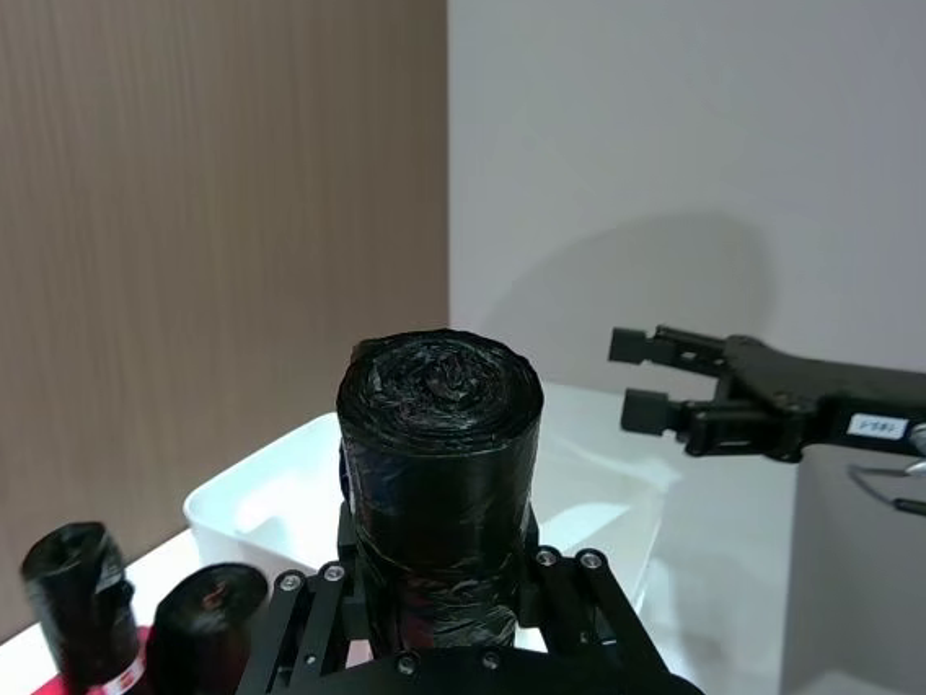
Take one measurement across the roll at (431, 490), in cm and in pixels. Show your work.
Physical size: about 4.2 cm
Endpoints: (349, 498), (531, 482)
Size in the image = sqrt((531 - 349)^2 + (498 - 482)^2) = 183 px
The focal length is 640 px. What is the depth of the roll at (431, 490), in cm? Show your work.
Distance = focal length * physical size / size in the image = 640 * 4.2 / 183 = 14.7 cm
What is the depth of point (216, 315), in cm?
62.2
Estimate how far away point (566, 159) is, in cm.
85.9
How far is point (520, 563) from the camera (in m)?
0.157
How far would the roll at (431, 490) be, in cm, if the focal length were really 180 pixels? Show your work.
Distance = focal length * physical size / size in the image = 180 * 4.2 / 183 = 4.1 cm
